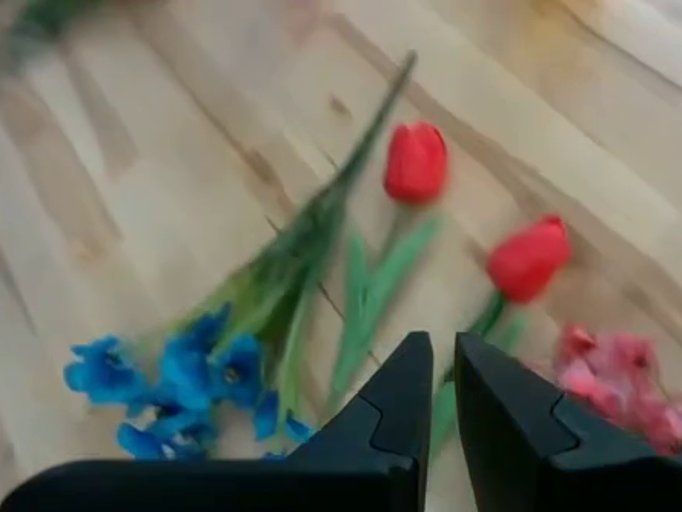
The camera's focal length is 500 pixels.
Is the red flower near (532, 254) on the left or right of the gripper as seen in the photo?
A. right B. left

A

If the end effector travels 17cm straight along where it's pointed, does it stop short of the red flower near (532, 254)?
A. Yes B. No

B

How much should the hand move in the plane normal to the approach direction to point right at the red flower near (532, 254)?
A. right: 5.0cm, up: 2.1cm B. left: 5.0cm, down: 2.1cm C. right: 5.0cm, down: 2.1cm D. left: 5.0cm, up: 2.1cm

C

